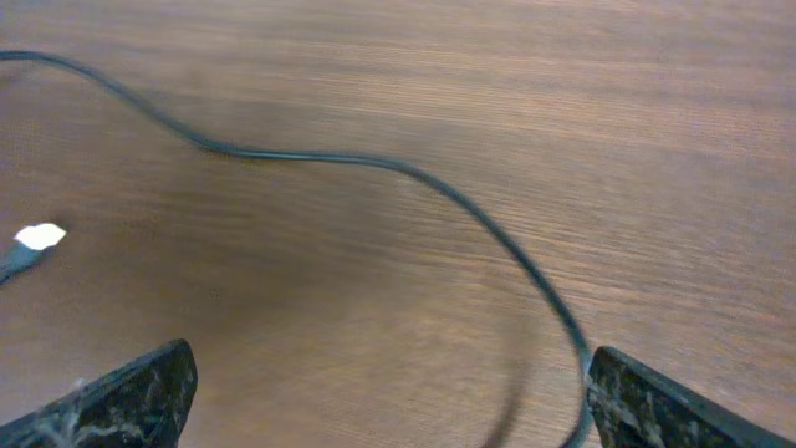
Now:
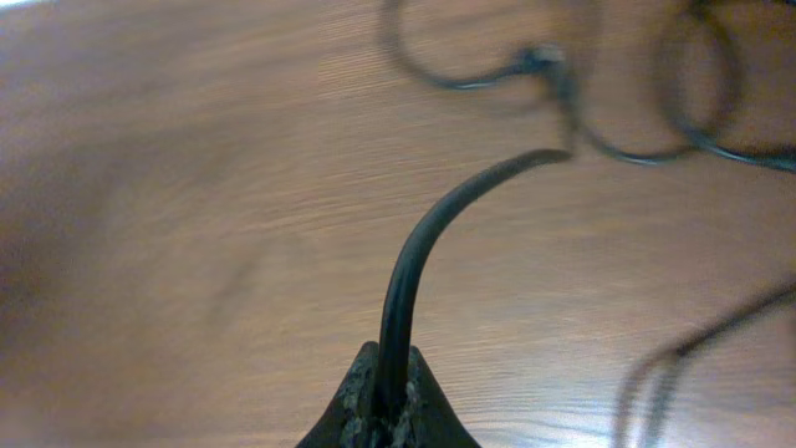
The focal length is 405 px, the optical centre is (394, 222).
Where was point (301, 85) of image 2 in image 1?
[654, 127]
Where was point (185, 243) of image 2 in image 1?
[456, 277]
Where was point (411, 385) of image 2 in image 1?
on the gripper
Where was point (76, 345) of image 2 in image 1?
[270, 362]
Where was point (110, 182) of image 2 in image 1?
[374, 171]
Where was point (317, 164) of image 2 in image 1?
[669, 231]
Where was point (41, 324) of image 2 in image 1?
[237, 317]
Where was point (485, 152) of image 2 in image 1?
out of view
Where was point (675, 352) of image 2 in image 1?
out of view
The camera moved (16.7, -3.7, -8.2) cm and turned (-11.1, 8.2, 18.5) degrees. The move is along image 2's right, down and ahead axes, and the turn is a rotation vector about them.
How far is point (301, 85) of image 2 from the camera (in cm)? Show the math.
Match in image 1: (654, 127)
Lens distortion: small
Without the rotation = (654, 127) rotated by (11.1, -8.2, -18.5) degrees = (542, -21)
Disparity in x = 542 − 301 = 241 px
Pixels from centre = 542 − 394 = 148 px
Depth = (focal length × move right − pixels from centre × move ahead) ÷ disparity = (405 × 16.7 − 148 × (-8.2)) ÷ 241 = (6763.5 − (-1213.6)) ÷ 241 = 7977.1 ÷ 241 = 33.1 cm
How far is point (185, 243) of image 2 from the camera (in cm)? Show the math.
Match in image 1: (456, 277)
Lens distortion: small
Without the rotation = (456, 277) rotated by (11.1, -8.2, -18.5) degrees = (400, 186)
Disparity in x = 400 − 185 = 215 px
Pixels from centre = 400 − 394 = 6 px
Depth = (focal length × move right − pixels from centre × move ahead) ÷ disparity = (405 × 16.7 − 6 × (-8.2)) ÷ 215 = (6763.5 − (-49.2)) ÷ 215 = 6812.7 ÷ 215 = 31.7 cm
